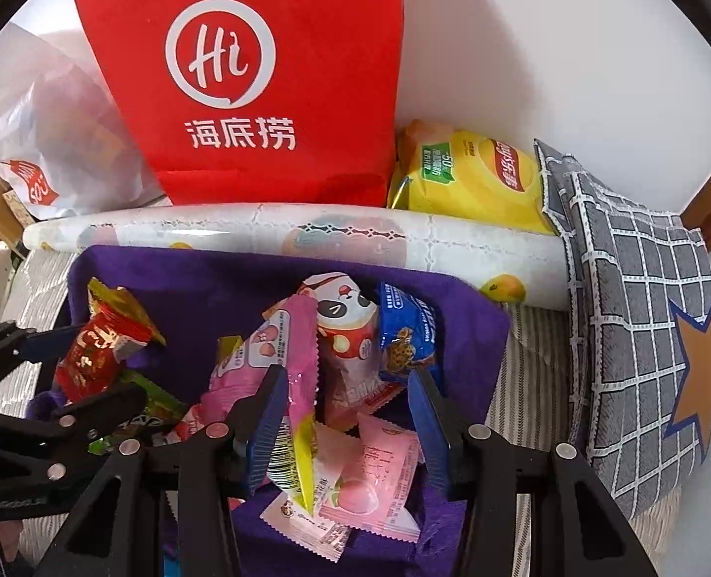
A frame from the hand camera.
### depth of the pink packet at x=288, y=355
Tell me briefly.
It's 135mm away.

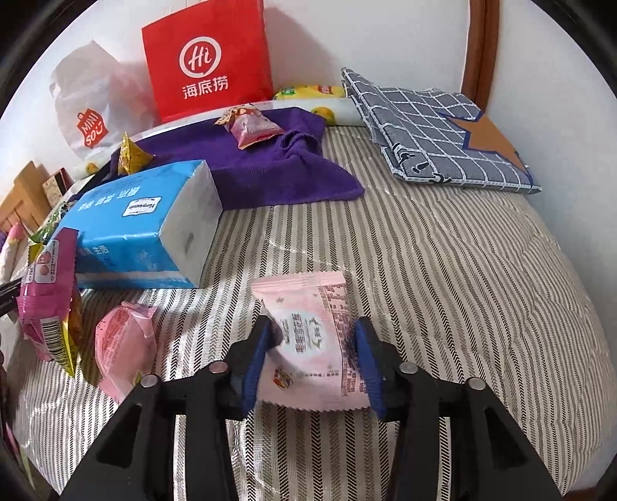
### depth of the blue tissue pack at x=143, y=239
Tell me briefly.
It's 103mm away.

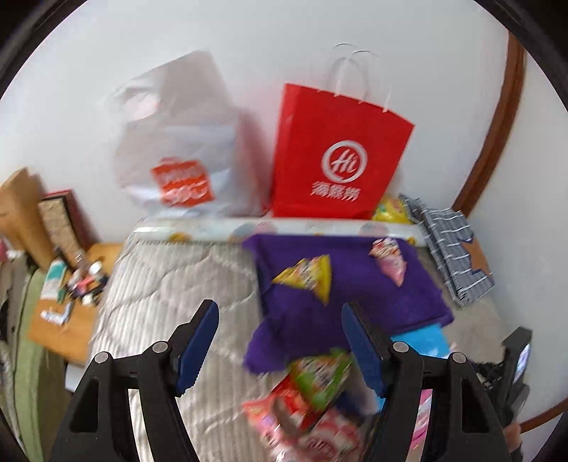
### depth of the white plastic bag at x=181, y=149
Tell me briefly.
It's 263mm away.

